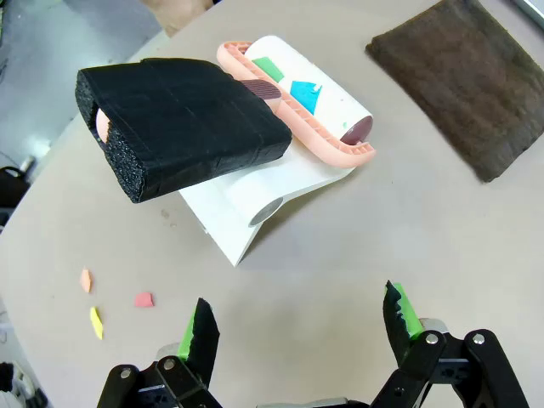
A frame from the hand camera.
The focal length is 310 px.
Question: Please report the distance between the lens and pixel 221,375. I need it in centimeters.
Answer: 23.9 cm

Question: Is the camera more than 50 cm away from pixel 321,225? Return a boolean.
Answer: false

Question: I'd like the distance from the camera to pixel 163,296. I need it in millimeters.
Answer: 255 mm

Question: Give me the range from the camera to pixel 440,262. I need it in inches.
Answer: 8.8 in

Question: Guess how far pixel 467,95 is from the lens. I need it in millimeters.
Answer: 224 mm

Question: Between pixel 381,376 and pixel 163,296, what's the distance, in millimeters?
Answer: 200 mm

